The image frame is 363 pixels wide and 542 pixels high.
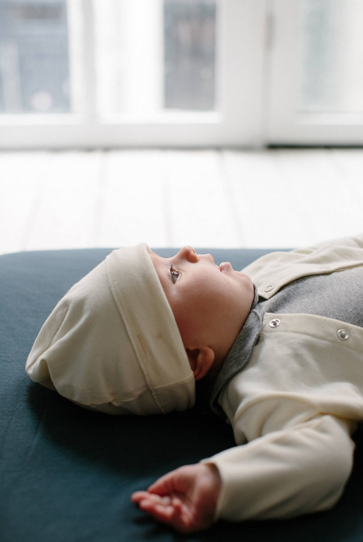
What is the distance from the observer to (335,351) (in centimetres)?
88

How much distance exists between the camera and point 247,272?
1.18 m

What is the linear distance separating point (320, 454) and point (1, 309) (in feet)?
2.26

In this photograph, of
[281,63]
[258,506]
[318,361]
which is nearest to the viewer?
[258,506]

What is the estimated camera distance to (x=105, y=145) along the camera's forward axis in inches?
103

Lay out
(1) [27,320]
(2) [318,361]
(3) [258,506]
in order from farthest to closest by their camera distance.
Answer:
(1) [27,320] > (2) [318,361] > (3) [258,506]

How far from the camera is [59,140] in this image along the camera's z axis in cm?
260

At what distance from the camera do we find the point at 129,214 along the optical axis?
203 cm

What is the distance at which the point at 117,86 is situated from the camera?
2629 millimetres

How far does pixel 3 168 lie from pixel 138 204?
2.14 ft

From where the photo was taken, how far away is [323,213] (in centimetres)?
204

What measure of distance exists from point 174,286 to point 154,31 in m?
1.97

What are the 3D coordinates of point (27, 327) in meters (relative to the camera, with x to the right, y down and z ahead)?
(-0.28, 0.10, 1.14)

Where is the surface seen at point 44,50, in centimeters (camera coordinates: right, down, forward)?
(-57, -93, 262)

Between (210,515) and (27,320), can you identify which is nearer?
(210,515)

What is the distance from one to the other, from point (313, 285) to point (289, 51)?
170 cm

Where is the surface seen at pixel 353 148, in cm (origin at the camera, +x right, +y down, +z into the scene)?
(71, -51, 259)

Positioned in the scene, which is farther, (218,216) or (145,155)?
(145,155)

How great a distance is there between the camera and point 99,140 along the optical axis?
2.60 m

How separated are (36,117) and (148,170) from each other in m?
0.58

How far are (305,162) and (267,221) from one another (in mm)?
566

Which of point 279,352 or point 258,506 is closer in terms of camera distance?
point 258,506

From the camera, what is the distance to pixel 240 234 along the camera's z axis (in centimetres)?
191
